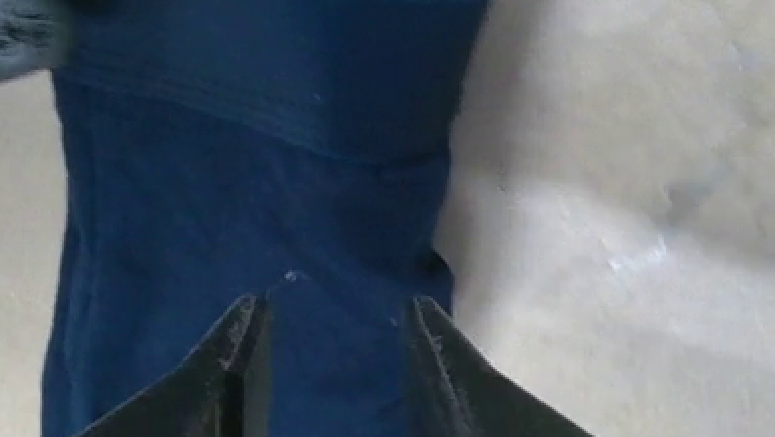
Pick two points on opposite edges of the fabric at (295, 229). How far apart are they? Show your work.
Physical span ≈ 7.7 cm
Opposite edges: (68, 198), (431, 248)
Span in the image = √((431 - 68)² + (248 - 198)²) = 366 px
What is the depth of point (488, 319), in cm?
19.5
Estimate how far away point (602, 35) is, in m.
0.159
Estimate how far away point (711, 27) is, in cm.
15.0
